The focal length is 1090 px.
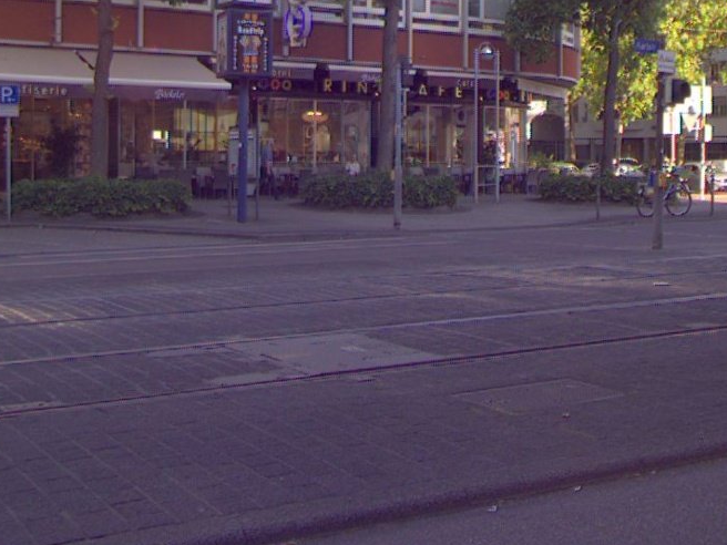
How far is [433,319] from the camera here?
8.76 metres

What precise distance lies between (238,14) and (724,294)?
14508mm

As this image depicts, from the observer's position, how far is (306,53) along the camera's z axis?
3243cm

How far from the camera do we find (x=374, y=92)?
2897cm

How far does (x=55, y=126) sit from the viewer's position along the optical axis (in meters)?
28.9

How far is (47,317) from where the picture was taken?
8754mm

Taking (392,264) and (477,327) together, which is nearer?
(477,327)

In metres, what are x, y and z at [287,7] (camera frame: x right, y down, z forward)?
(-2.22, -7.41, 31.14)

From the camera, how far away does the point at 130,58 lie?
28.1 m

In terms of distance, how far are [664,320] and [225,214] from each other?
50.3 ft

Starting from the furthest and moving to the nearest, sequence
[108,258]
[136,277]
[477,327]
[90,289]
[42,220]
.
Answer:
[42,220] → [108,258] → [136,277] → [90,289] → [477,327]

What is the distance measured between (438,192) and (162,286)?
59.1 feet

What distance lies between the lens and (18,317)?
8.68m

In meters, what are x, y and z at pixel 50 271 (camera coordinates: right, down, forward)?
(-3.45, -0.02, 12.08)

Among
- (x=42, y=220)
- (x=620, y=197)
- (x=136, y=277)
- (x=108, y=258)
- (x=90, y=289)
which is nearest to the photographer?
(x=90, y=289)

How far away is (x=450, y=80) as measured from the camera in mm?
37388

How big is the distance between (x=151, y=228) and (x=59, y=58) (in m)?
8.13

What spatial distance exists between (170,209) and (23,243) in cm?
597

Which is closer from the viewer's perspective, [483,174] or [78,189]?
[78,189]

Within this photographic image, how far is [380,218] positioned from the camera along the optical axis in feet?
76.4

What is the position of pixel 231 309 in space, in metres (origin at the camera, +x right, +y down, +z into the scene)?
(-1.09, 0.28, 9.10)

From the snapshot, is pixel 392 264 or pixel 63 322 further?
pixel 392 264

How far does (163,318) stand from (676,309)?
4333mm
